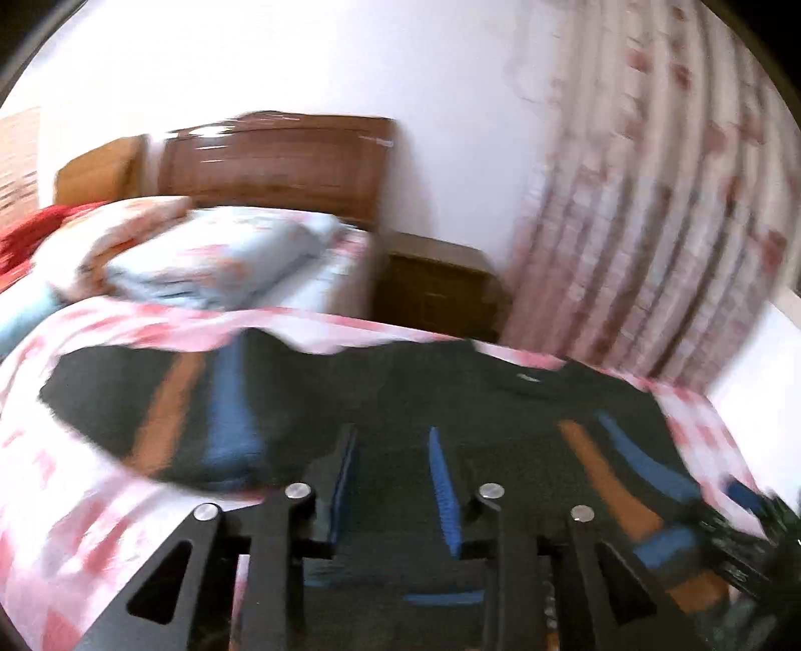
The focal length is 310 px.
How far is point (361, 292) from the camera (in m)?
1.208
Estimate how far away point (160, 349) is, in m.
0.251
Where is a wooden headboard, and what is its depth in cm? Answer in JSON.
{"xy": [271, 159], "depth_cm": 131.1}
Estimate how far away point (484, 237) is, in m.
1.556
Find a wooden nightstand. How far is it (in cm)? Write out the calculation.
Pixel: (435, 286)
Opposite edges: (381, 275), (490, 296)
Size in pixels = sqrt((490 - 381)^2 + (296 - 275)^2) = 111 px
Physical size ≈ 50.8 cm
Depth = focal length * physical size / size in pixels = 310 * 50.8 / 111 = 141.9 cm
